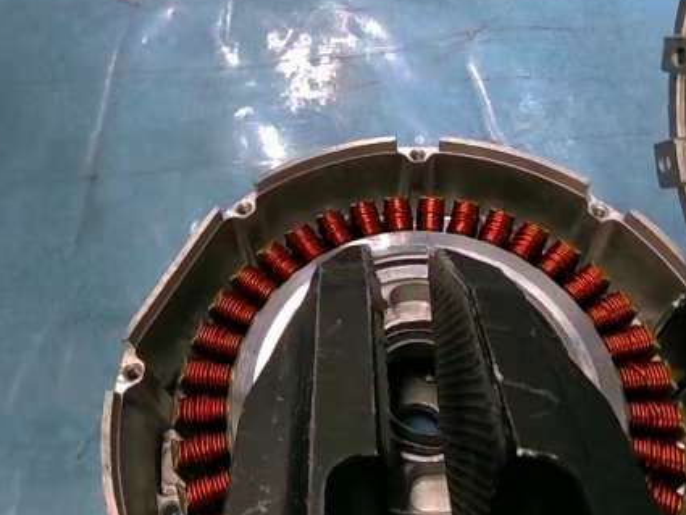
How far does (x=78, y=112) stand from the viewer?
6.39 inches

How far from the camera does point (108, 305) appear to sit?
0.132 meters

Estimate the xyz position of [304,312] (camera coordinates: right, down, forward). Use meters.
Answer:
(-0.005, 0.007, 0.081)

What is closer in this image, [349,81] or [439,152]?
[439,152]

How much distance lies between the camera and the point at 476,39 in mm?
174

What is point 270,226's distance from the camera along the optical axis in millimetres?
119

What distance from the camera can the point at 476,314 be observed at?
0.080 meters

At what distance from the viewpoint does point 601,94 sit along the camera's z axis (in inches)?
6.33

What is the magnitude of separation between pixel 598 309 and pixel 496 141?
5.9cm

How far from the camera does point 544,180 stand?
0.376 ft

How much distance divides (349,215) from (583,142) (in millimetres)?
67

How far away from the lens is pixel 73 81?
6.63 inches

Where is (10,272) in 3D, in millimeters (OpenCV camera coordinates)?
(-72, 3, 137)

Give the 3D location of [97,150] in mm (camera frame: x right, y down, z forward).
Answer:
(-60, -26, 155)

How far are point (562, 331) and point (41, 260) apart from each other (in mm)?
107

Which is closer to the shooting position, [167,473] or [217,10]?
[167,473]

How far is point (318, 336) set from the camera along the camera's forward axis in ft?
0.243

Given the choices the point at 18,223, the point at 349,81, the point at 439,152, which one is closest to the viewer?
the point at 439,152

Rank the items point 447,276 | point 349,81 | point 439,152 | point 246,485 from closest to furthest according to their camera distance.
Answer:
point 246,485, point 447,276, point 439,152, point 349,81

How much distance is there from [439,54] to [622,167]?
0.185 ft

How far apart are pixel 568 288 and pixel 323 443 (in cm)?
6.6

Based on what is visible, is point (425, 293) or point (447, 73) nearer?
point (425, 293)

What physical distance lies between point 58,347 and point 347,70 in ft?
0.328
